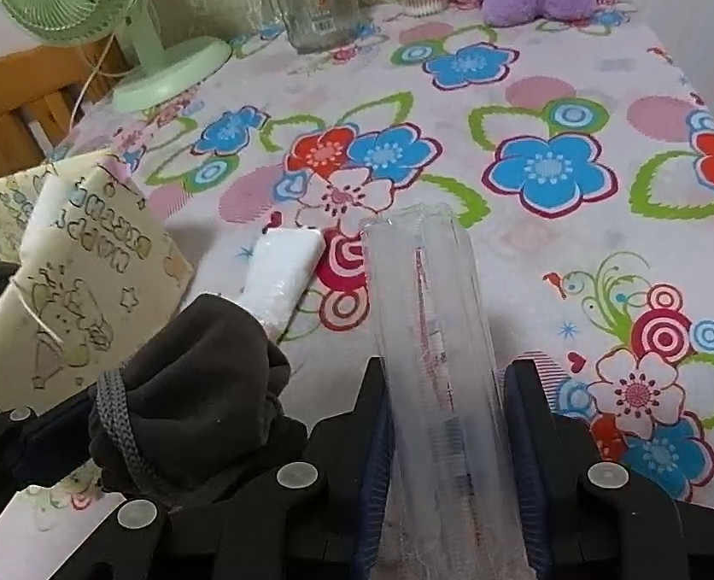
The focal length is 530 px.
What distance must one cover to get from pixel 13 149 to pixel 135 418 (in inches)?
40.59

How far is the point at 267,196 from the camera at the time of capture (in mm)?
359

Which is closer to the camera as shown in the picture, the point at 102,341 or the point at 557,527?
the point at 557,527

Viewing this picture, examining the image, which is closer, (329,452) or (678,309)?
(329,452)

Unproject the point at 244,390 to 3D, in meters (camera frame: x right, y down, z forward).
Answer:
(-0.029, 0.025, 0.130)

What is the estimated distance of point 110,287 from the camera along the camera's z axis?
25.0 cm

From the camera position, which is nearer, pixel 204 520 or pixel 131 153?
pixel 204 520

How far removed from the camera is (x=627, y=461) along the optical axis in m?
0.17

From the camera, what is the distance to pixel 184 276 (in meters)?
0.31

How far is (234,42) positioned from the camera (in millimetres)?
660

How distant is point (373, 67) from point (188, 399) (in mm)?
415

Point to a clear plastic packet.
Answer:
[437, 333]

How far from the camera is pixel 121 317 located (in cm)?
25.7

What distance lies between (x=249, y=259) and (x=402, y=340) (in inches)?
8.45

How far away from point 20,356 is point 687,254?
0.32 meters

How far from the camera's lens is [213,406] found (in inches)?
4.97

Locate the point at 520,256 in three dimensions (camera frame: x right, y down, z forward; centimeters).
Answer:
(8.3, -1.6, 25.8)

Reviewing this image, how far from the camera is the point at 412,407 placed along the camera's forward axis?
0.11 metres
